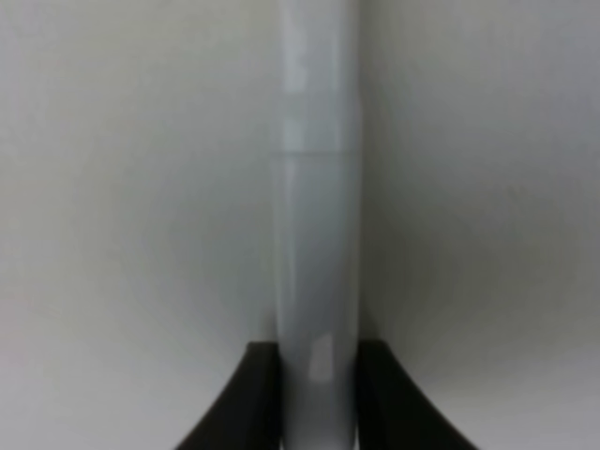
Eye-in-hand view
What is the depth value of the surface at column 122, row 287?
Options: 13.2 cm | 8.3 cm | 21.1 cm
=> 13.2 cm
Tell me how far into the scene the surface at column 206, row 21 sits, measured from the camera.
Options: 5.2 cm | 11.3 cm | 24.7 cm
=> 11.3 cm
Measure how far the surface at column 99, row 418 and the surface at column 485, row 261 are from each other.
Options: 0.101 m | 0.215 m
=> 0.101 m
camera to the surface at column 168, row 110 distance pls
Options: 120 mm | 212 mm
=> 120 mm
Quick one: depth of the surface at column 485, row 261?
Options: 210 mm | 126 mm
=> 126 mm
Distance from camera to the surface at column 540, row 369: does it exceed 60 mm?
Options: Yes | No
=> Yes
